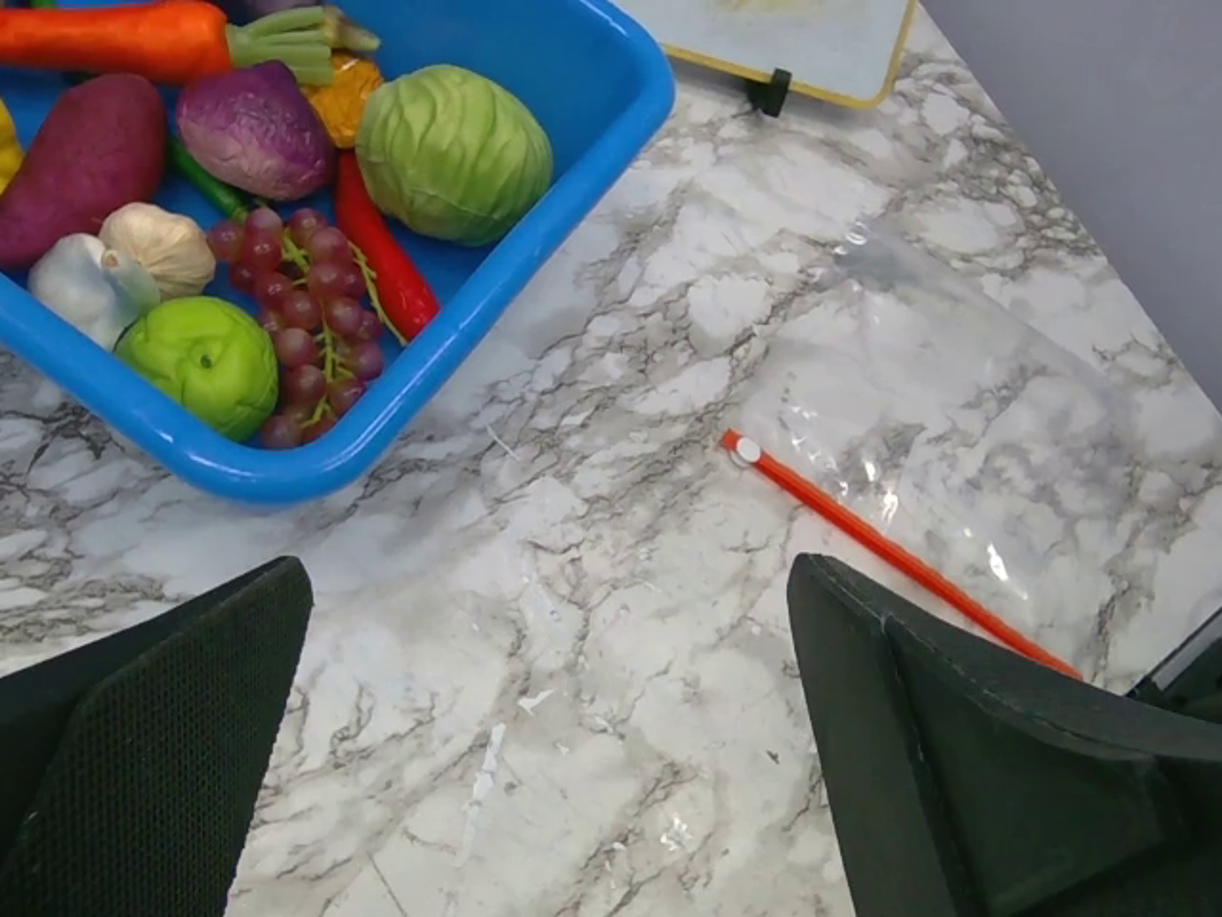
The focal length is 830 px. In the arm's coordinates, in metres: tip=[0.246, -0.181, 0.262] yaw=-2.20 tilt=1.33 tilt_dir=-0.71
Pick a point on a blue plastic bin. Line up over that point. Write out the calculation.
Blue plastic bin: pixel (560, 48)
Where the gripper would land: (385, 739)
Gap right in the picture ≈ 0.044 m
Gap up in the picture ≈ 0.328 m
Picture right, in the arm's axes = (cos(yaw), sin(yaw)) = (cos(-2.20), sin(-2.20)) = (-0.589, -0.808)
Picture up, in the arm's axes = (-sin(yaw), cos(yaw)) = (0.808, -0.589)
Move = gap right × picture right + gap up × picture up = 0.044 × (-0.589, -0.808) + 0.328 × (0.808, -0.589) = (0.239, -0.229) m
Target = tip + move = (0.246, -0.181) + (0.239, -0.229) = (0.485, -0.410) m
Distance to move = √(0.239² + (-0.229)²) = 0.331 m
Lined up before the move (within 0.02 m)? 0.331 ≥ 0.02, so no
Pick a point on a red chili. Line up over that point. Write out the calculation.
Red chili: pixel (409, 304)
Where the gripper would land: (385, 739)
Gap right in the picture ≈ -0.012 m (measured parallel to the ground, though from here the point appears right of the landing spot)
Gap up in the picture ≈ 0.203 m
Picture right, in the arm's axes = (cos(yaw), sin(yaw)) = (cos(-2.20), sin(-2.20)) = (-0.589, -0.808)
Picture up, in the arm's axes = (-sin(yaw), cos(yaw)) = (0.808, -0.589)
Move = gap right × picture right + gap up × picture up = -0.012 × (-0.589, -0.808) + 0.203 × (0.808, -0.589) = (0.171, -0.110) m
Target = tip + move = (0.246, -0.181) + (0.171, -0.110) = (0.417, -0.291) m
Distance to move = √(0.171² + (-0.110)²) = 0.203 m
Lined up before the move (within 0.02 m)? 0.203 ≥ 0.02, so no
